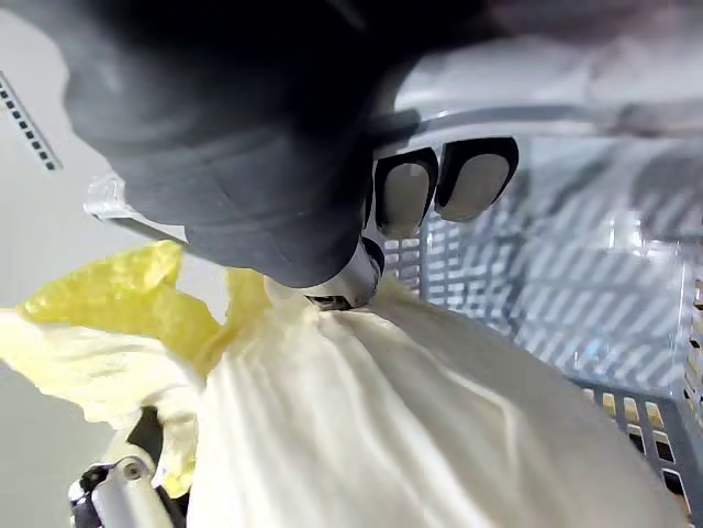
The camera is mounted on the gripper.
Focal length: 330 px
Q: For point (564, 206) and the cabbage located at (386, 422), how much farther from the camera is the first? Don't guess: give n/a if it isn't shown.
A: About 203 millimeters further away.
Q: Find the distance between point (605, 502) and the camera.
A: I'd say 60 millimeters.
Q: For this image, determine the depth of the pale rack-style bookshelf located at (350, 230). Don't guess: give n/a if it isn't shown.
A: n/a
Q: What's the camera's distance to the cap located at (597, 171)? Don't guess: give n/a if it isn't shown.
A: n/a
